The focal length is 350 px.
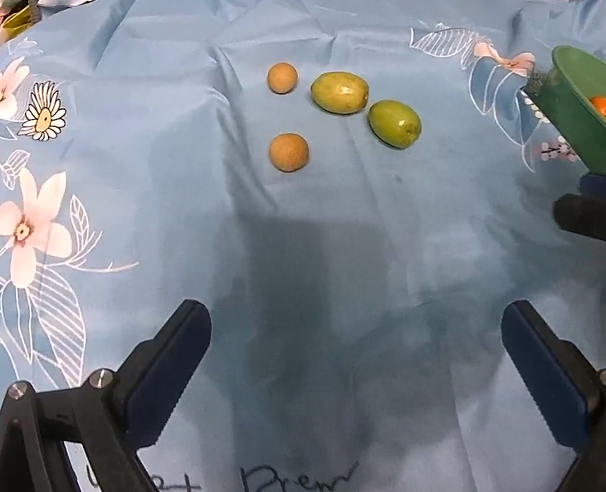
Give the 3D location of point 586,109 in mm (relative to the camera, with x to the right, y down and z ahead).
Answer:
(229, -107, 200)

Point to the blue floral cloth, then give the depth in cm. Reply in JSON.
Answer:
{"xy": [303, 242], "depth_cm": 20.7}

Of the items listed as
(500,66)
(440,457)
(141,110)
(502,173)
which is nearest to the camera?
(440,457)

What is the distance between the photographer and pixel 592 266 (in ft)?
0.613

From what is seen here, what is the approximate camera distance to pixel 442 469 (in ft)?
0.450

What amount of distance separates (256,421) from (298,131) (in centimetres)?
19.9

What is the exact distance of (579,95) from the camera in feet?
0.657

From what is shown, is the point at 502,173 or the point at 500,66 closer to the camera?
the point at 502,173

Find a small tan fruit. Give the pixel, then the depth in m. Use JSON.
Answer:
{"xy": [282, 78], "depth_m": 0.262}

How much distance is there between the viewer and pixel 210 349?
17.2 centimetres

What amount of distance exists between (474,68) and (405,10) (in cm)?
16.4

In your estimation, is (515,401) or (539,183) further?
(539,183)

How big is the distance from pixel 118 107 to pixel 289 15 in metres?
0.187

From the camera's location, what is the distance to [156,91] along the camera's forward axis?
0.743 ft

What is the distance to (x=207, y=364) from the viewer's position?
0.168 metres

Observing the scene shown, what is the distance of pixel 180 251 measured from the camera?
19.7 centimetres

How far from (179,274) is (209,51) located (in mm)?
179

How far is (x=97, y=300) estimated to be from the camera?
7.04 inches

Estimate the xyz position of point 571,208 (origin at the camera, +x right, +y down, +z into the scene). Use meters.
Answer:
(0.128, -0.015, 0.131)
